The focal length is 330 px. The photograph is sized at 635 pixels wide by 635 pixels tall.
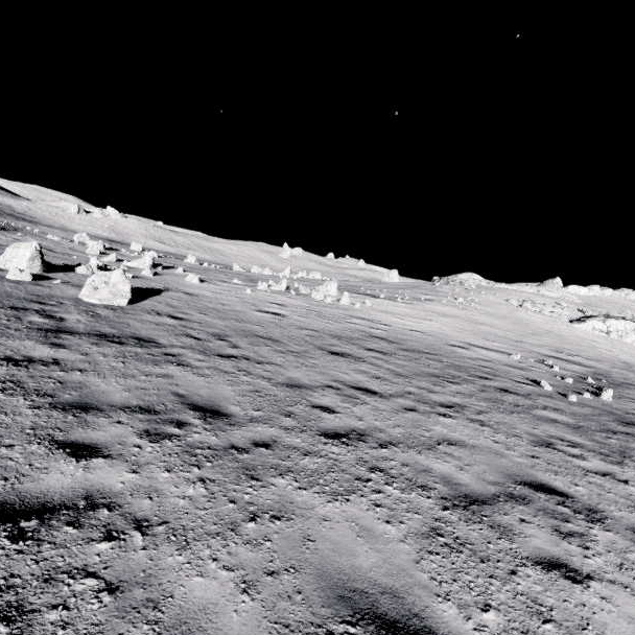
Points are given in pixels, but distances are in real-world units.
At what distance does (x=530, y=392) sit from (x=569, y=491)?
22.3ft

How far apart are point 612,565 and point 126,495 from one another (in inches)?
228

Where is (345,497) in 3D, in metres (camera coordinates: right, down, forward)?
(0.35, 2.30, 4.29)

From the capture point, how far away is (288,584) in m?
2.96

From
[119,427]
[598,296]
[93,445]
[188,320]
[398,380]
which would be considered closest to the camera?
[93,445]

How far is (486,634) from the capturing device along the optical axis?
2.93 m

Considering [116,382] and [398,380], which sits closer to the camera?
[116,382]

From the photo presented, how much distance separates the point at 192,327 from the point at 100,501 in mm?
8001

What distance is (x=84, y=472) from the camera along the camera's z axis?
3.69 metres

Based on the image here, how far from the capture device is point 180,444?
15.1ft

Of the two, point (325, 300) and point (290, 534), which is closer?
point (290, 534)

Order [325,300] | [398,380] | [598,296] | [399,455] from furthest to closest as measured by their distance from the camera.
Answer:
[598,296] → [325,300] → [398,380] → [399,455]

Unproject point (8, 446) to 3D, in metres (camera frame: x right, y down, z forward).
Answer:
(-3.55, 1.49, 3.82)

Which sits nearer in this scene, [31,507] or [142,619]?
[142,619]

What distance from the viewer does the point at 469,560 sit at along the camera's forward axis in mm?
3725

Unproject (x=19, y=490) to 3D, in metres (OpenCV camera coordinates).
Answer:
(-2.93, 1.70, 3.27)

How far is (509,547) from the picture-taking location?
4062mm

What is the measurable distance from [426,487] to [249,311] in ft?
40.3

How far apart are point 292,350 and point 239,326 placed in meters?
2.84

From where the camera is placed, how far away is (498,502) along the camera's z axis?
4932 mm

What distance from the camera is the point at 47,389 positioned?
5244mm

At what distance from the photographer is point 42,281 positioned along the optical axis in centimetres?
1298

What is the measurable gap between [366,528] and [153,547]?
87.5 inches
